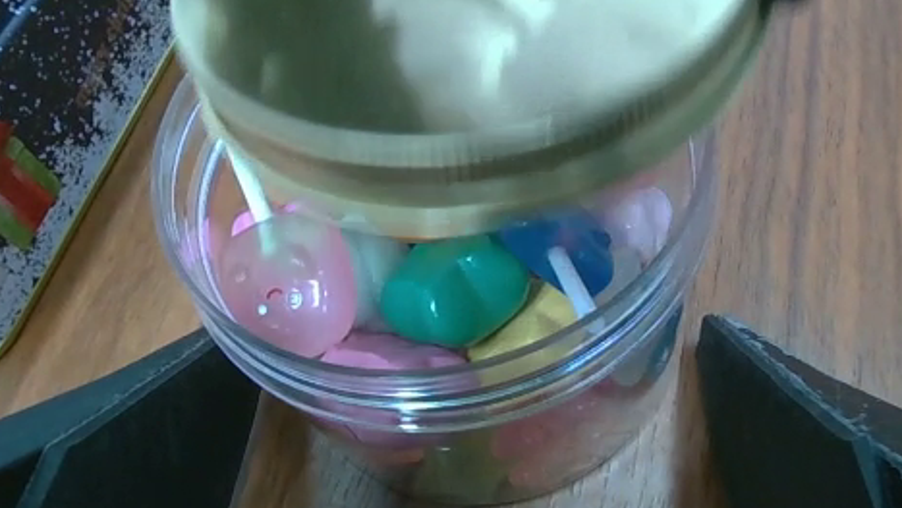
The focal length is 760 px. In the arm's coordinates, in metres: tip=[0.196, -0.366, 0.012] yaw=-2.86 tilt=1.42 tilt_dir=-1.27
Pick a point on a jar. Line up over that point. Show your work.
Jar: pixel (508, 422)
Going straight down, the gripper lands at: (482, 335)
Error right in the picture ≈ 0.009 m
Error up in the picture ≈ -0.028 m
Picture right, in the arm's axes = (cos(yaw), sin(yaw)) = (cos(-2.86), sin(-2.86)) = (-0.961, -0.278)
Picture up, in the arm's axes = (-sin(yaw), cos(yaw)) = (0.278, -0.961)
Move = error right × picture right + error up × picture up = 0.009 × (-0.961, -0.278) + (-0.028) × (0.278, -0.961) = (-0.016, 0.024) m
Target = tip + move = (0.196, -0.366) + (-0.016, 0.024) = (0.180, -0.342) m
Length of the move = √((-0.016)² + 0.024²) = 0.029 m
Lined up already (within 0.02 m)? 0.029 ≥ 0.02, so no
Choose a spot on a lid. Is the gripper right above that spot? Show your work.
Lid: pixel (470, 6)
Going straight down, the gripper lands at: (482, 335)
Error right in the picture ≈ 0.008 m
Error up in the picture ≈ 0.011 m
Picture right, in the arm's axes = (cos(yaw), sin(yaw)) = (cos(-2.86), sin(-2.86)) = (-0.961, -0.278)
Picture up, in the arm's axes = (-sin(yaw), cos(yaw)) = (0.278, -0.961)
Move = error right × picture right + error up × picture up = 0.008 × (-0.961, -0.278) + 0.011 × (0.278, -0.961) = (-0.005, -0.013) m
Target = tip + move = (0.196, -0.366) + (-0.005, -0.013) = (0.191, -0.379) m
Length of the move = √((-0.005)² + (-0.013)²) = 0.014 m
Lined up (within 0.02 m)? 0.014 < 0.02, so yes
